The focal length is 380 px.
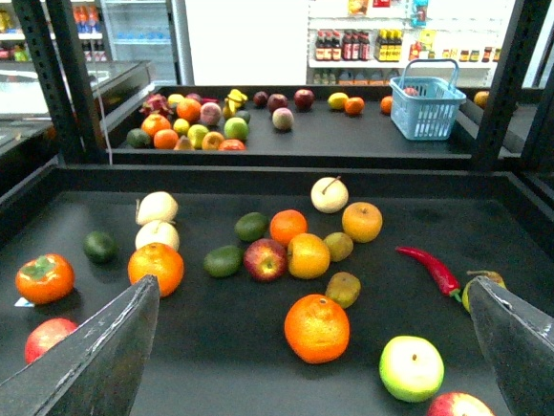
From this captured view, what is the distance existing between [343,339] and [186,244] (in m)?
0.416

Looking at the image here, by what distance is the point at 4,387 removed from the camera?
62 mm

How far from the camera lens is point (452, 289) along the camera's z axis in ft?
2.228

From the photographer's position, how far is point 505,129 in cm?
94.4

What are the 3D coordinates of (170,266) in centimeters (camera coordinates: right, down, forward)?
(-18.6, 10.2, 66.6)

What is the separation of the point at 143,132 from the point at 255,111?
21.70 inches

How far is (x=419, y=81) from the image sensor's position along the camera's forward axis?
1.598 metres

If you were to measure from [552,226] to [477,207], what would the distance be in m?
0.181

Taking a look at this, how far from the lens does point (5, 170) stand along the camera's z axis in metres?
0.876

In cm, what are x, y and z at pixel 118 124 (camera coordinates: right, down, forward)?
(-55.8, -29.4, 134.1)

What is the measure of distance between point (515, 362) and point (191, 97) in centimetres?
175.6

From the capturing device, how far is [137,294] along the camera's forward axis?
0.089 meters

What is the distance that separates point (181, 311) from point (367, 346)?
12.54 inches

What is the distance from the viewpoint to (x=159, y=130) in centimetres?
130.9

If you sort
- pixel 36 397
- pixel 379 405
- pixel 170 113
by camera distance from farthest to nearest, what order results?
pixel 170 113
pixel 379 405
pixel 36 397

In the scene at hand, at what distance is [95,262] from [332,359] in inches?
19.99

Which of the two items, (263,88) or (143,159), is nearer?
(143,159)

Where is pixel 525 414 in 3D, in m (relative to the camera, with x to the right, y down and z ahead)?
(0.054, 0.045, 0.082)

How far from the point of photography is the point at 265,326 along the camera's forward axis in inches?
24.88

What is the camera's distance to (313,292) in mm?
696

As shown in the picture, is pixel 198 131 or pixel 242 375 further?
pixel 198 131

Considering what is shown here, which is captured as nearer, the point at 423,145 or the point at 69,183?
the point at 69,183

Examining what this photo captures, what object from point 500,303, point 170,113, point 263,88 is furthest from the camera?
point 263,88
